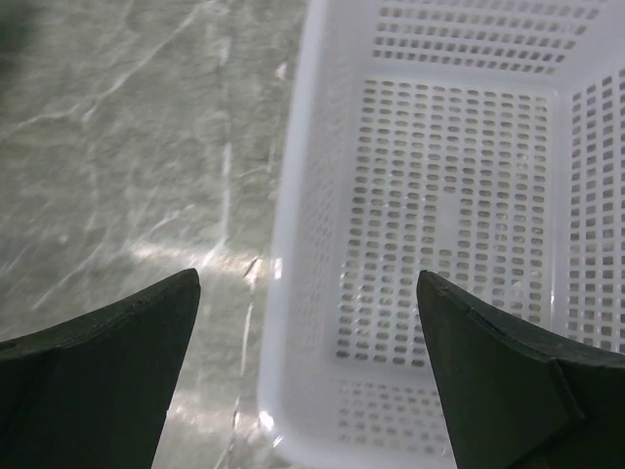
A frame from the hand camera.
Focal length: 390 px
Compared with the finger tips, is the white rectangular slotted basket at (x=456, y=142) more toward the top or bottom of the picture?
The white rectangular slotted basket at (x=456, y=142) is closer to the top edge than the finger tips.
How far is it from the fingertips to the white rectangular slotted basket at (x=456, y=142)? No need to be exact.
The white rectangular slotted basket sits 0.26 metres from the gripper's fingertips.
